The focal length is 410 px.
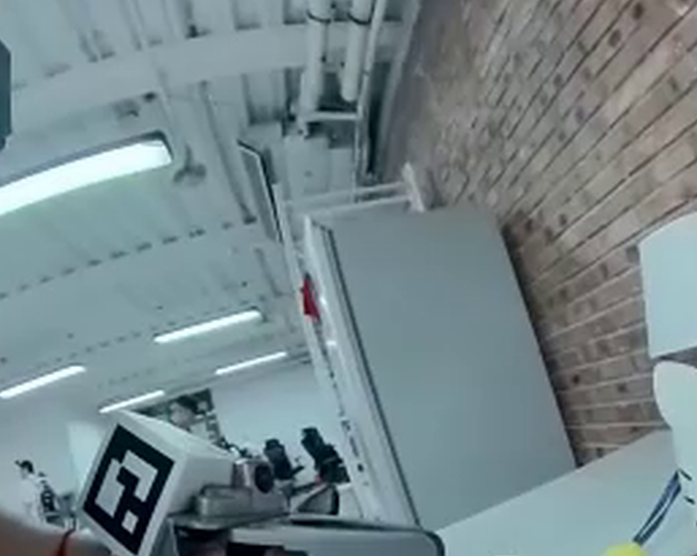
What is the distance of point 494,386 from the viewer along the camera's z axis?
3.347ft

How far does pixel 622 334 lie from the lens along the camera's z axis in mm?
795

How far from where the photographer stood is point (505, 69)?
112.4cm

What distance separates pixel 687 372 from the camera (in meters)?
0.254

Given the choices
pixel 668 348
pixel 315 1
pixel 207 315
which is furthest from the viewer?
pixel 207 315

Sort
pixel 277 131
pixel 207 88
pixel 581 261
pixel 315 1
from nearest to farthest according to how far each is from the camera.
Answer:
pixel 581 261
pixel 315 1
pixel 207 88
pixel 277 131

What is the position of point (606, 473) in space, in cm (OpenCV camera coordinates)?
(45.6, 35.2, 58.2)

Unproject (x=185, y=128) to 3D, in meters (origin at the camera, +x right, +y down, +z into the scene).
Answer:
(-1.027, -0.926, 2.646)

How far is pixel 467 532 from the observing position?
23.10 inches

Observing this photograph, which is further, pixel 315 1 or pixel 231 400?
pixel 231 400

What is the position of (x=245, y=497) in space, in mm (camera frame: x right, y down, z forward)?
(-66, 122, 224)

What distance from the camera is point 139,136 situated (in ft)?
6.975

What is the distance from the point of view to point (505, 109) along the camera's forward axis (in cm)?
116.9

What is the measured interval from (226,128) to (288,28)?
0.852 meters

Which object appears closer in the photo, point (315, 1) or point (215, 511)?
point (215, 511)

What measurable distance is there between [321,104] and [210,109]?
0.754 meters

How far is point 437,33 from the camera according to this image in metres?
1.544

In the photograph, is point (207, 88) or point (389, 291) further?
point (207, 88)

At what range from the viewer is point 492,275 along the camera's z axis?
1141 millimetres

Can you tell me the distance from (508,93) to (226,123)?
6.642 feet

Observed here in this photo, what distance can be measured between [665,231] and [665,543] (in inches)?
15.75

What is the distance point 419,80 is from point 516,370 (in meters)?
1.408

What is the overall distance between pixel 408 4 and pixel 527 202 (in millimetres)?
1283
